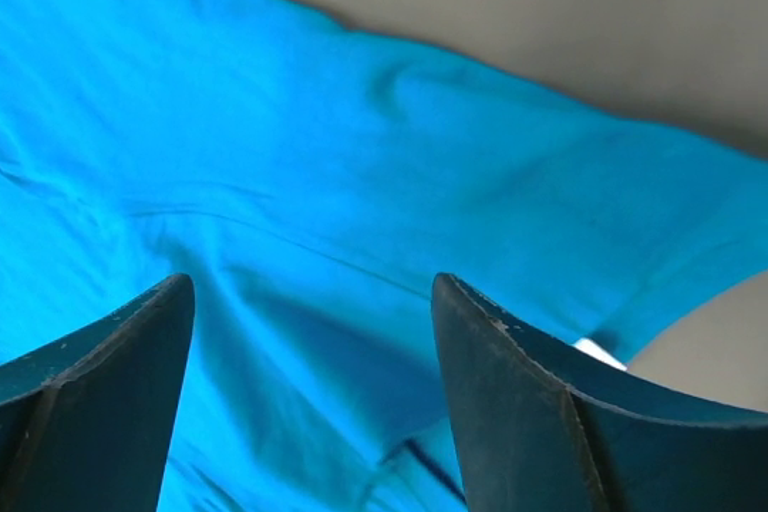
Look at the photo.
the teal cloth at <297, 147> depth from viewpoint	22.2 centimetres
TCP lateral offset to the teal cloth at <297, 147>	Left by 0.7 centimetres
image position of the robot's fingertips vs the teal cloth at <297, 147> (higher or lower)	Lower
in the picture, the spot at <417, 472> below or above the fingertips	Below
